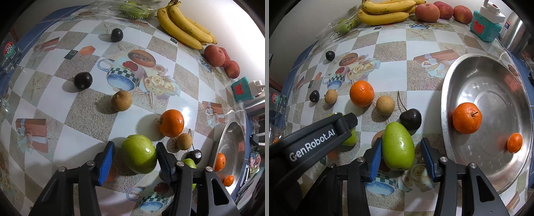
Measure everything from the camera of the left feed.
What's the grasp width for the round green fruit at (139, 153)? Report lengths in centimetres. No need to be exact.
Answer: 4 cm
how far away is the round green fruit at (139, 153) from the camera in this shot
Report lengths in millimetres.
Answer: 98 mm
